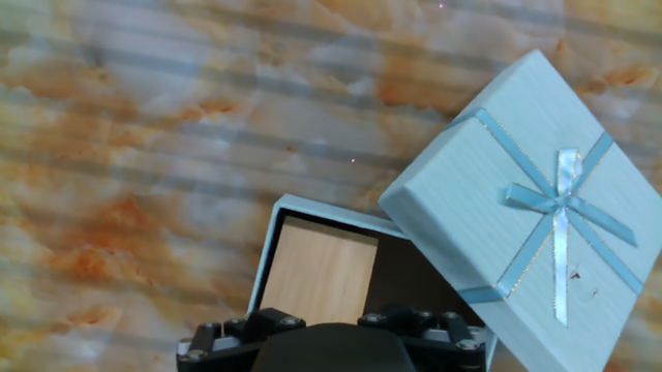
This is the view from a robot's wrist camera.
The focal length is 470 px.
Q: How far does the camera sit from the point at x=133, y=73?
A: 12.9 inches.
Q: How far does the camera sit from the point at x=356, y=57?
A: 13.0 inches.
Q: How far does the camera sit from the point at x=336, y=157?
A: 13.2 inches.
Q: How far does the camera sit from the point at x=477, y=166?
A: 10.2 inches.
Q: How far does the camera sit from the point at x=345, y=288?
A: 10.9 inches.
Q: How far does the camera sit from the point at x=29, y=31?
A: 12.7 inches.
